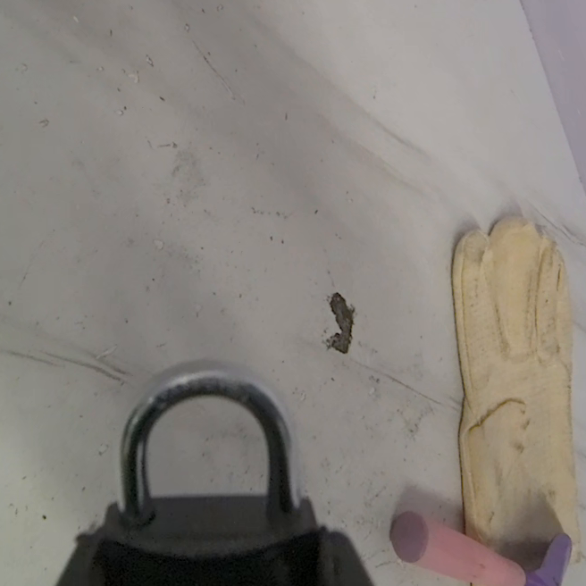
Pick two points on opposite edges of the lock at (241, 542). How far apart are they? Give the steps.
True size: about 3.1 cm
Edges: (103, 539), (319, 545)
Size in the image = sqrt((319 - 103)^2 + (545 - 539)^2) = 216 px
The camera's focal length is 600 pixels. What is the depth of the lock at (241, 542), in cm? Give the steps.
Depth = focal length * true size / size in the image = 600 * 3.1 / 216 = 8.6 cm
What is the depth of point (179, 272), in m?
0.275
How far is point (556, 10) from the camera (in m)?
0.453
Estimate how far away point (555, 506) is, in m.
0.443
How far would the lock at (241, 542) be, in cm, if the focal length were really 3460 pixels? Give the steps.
Depth = focal length * true size / size in the image = 3460 * 3.1 / 216 = 49.7 cm
